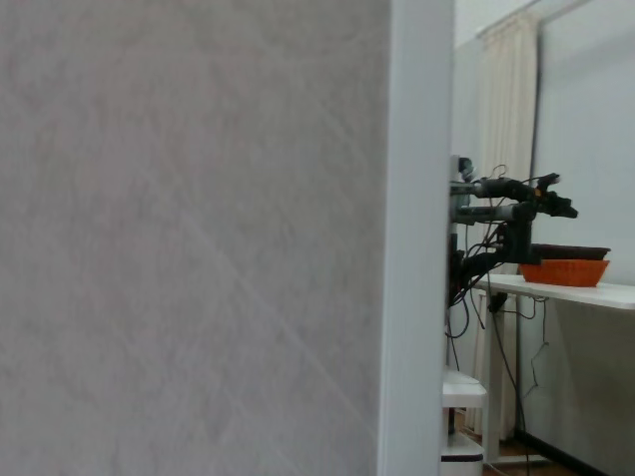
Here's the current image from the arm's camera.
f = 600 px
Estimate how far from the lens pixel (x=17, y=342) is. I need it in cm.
46.7 cm
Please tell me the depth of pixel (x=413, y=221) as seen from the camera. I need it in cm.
53.9 cm
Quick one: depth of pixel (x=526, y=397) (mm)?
2657 mm
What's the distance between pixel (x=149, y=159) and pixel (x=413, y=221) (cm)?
23.1 cm
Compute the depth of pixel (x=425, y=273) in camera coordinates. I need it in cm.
54.3 cm
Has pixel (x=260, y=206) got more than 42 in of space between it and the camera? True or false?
false
